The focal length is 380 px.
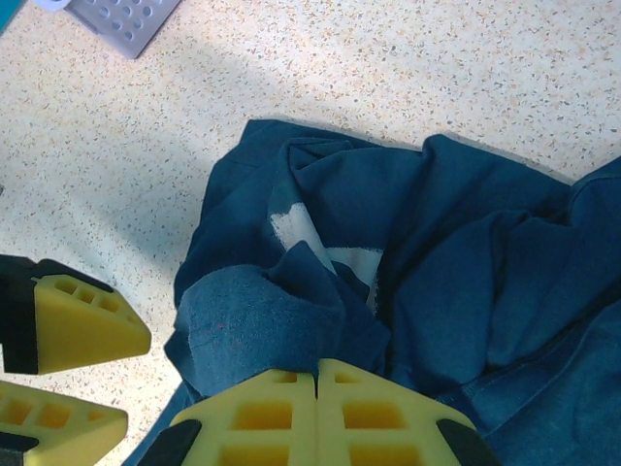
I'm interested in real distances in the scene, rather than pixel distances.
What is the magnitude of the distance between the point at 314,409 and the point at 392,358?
0.159m

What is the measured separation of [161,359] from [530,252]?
0.892ft

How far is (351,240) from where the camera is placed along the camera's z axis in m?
0.247

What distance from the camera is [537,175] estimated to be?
9.39 inches

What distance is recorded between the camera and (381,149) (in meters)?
0.261

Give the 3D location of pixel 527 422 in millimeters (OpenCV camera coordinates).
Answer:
(113, 97, 197)

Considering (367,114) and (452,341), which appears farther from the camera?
(367,114)

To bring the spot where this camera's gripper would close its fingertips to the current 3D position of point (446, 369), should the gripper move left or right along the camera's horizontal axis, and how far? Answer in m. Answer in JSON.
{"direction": "right", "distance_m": 0.078}

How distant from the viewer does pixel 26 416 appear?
13.9cm

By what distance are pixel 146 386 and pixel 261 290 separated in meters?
0.251

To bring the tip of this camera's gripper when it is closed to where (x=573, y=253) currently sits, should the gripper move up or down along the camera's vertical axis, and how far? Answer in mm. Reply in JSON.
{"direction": "up", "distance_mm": 26}

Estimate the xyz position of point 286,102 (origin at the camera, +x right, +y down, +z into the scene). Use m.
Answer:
(-0.021, -0.113, 0.318)

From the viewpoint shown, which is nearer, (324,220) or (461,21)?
(324,220)

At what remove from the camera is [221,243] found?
0.886 feet

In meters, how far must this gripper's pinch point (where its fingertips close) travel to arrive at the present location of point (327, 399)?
0.024

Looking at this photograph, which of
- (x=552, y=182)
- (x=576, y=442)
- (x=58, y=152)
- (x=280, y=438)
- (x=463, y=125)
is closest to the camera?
(x=280, y=438)

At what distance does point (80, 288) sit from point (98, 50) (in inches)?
12.26

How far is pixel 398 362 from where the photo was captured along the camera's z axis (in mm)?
210

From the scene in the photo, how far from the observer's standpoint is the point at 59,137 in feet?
1.259

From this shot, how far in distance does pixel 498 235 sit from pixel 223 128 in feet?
0.772

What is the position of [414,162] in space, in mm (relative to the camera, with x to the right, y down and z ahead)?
(69, -49, 253)

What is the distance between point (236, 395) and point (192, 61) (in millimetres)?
358

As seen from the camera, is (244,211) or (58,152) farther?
(58,152)

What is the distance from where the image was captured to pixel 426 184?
25.0 cm

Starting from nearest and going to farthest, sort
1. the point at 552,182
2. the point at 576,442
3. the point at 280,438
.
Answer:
the point at 280,438
the point at 576,442
the point at 552,182

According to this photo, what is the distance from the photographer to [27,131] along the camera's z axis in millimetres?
398

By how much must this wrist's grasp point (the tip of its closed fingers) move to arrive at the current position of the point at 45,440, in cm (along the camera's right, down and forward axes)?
(-9.6, 3.7, 4.0)
